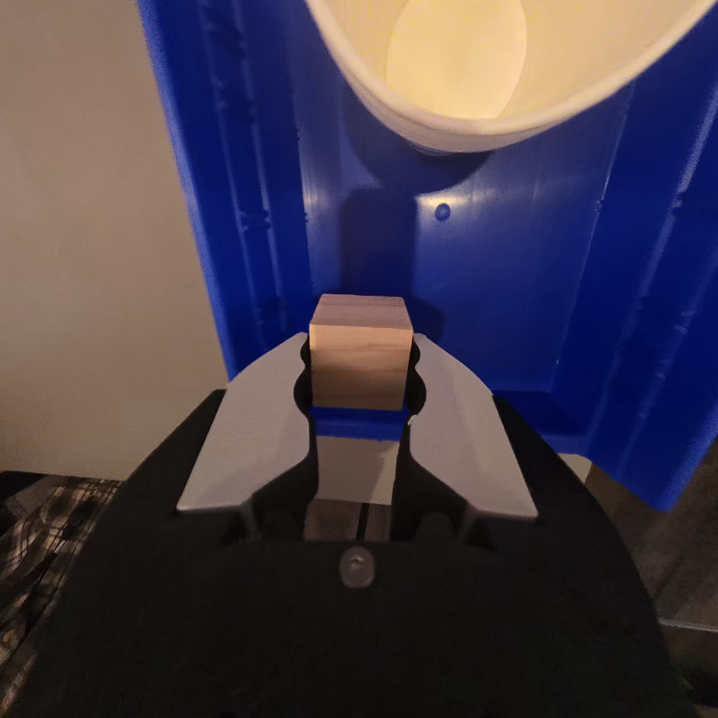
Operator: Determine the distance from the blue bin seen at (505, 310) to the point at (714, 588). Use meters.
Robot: approx. 2.090 meters
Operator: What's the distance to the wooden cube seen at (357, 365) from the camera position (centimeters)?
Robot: approx. 11.8 centimeters
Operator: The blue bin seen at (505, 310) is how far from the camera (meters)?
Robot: approx. 0.215 meters
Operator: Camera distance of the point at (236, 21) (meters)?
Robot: approx. 0.129 meters
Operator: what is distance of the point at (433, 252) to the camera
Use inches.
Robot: approx. 8.1 inches
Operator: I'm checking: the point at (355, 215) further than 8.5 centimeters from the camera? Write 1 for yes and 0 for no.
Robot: 1
